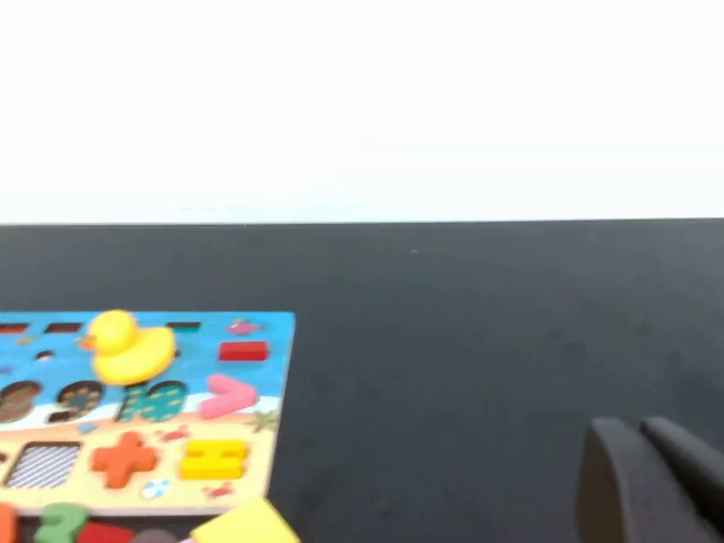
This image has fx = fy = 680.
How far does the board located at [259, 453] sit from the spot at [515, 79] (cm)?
Around 39.4cm.
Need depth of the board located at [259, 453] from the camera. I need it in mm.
It's roughly 390mm from the lens.
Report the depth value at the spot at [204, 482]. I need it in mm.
About 369mm from the camera.
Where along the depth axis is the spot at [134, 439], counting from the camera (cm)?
Looks like 38.8cm.
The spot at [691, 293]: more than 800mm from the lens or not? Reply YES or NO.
NO
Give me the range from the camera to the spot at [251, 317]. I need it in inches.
I'd estimate 20.2in.
